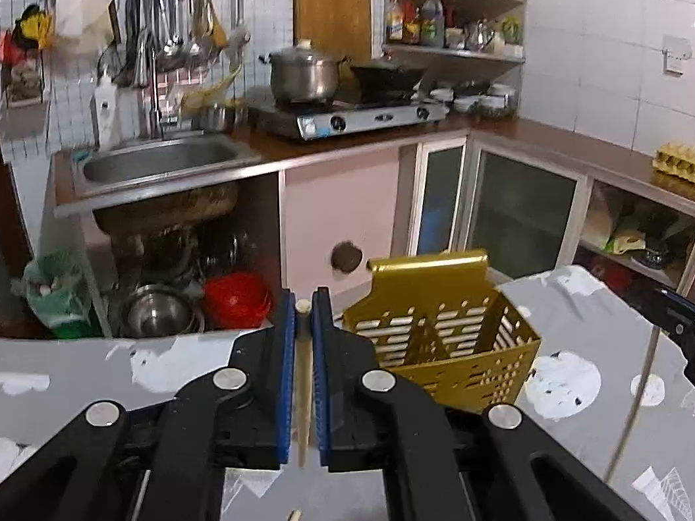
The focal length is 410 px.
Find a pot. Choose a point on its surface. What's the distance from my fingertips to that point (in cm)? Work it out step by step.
Where the fingertips would meet: at (301, 307), depth ≈ 13.1 cm
Pot: at (304, 74), depth ≈ 128.5 cm
Ahead = object depth - fingertip depth = 128.5 - 13.1 = 115.4 cm
Right of the fingertips ≈ 0.6 cm
Down from the fingertips ≈ -44.7 cm
Distance = √(ahead² + right² + down²) = √(115.4² + 0.6² + (-44.7)²) = 123.8 cm
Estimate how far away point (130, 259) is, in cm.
147.6
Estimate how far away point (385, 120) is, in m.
1.38
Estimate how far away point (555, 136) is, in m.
1.53
